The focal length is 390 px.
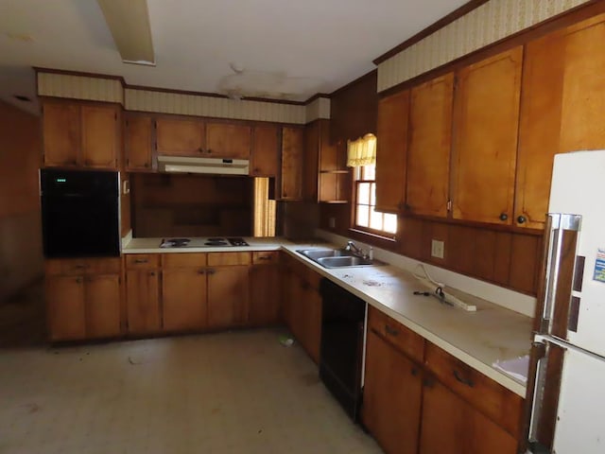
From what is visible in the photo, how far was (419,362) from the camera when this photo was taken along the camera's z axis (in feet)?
5.87

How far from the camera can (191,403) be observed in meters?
2.64

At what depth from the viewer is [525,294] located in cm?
188

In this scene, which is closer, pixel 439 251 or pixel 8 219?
pixel 439 251

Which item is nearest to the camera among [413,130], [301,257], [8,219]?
[413,130]

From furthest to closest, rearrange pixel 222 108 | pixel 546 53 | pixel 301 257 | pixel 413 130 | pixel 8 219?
pixel 8 219 > pixel 222 108 > pixel 301 257 > pixel 413 130 > pixel 546 53

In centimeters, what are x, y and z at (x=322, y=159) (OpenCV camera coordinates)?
(21, -68, 389)

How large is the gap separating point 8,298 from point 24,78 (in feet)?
8.86

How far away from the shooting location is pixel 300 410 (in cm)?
259

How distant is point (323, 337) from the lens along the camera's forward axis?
2.83 m

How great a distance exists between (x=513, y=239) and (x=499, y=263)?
0.15 m

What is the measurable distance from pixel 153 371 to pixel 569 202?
9.97 ft

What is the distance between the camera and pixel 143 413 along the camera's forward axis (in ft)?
8.21

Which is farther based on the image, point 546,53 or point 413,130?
point 413,130

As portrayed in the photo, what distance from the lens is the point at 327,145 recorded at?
392cm

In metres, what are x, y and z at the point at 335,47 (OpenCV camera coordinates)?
(0.22, -1.22, 2.62)

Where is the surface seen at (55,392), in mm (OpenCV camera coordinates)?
(-1755, 1171, 2738)

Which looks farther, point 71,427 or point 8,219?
point 8,219

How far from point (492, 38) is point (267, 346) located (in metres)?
2.92

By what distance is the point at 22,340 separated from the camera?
11.7 feet

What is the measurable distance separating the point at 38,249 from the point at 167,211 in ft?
6.95

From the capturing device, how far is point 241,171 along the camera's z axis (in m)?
4.05

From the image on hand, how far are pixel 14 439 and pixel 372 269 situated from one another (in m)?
2.45
